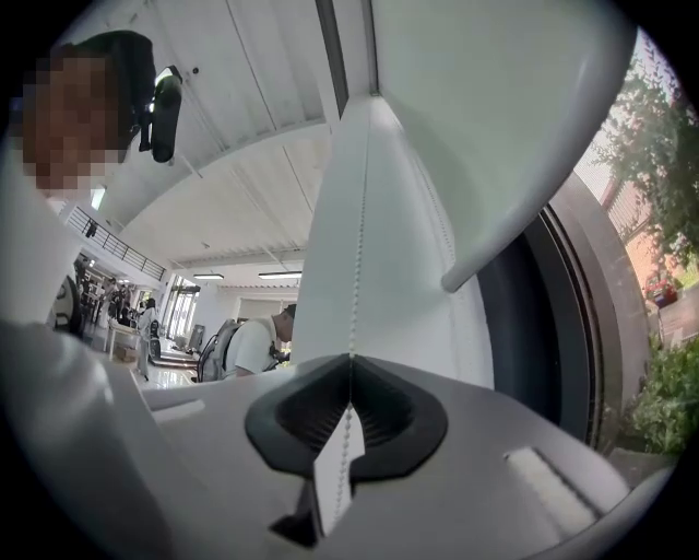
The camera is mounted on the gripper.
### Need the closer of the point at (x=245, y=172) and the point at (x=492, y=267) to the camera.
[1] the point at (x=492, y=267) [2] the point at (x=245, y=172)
1

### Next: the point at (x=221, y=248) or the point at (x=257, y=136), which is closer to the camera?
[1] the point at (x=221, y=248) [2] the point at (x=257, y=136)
2

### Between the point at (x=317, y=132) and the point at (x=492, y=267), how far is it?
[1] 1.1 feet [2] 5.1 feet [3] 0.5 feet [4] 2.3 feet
2

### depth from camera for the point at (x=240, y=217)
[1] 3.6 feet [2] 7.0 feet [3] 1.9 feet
2

